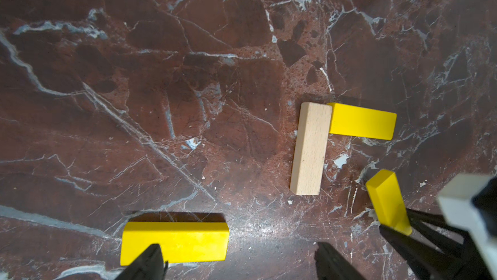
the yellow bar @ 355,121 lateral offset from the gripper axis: Right 12.6 cm
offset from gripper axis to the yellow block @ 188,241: Left 4.5 cm and down 5.9 cm
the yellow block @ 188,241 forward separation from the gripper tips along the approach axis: 5.3 cm
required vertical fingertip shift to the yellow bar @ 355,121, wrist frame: Up 1.8 cm
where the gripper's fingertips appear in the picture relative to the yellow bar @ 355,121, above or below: Below
